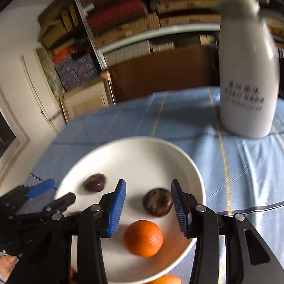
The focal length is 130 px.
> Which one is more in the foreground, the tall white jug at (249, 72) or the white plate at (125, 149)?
The tall white jug
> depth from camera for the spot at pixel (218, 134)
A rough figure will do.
250 millimeters
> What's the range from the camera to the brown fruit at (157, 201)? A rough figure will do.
158 millimeters
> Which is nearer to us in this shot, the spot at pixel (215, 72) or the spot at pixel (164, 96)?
The spot at pixel (164, 96)
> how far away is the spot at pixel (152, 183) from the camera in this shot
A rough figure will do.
209 millimeters
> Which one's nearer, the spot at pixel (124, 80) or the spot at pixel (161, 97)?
The spot at pixel (161, 97)
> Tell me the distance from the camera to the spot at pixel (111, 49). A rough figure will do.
900 millimeters
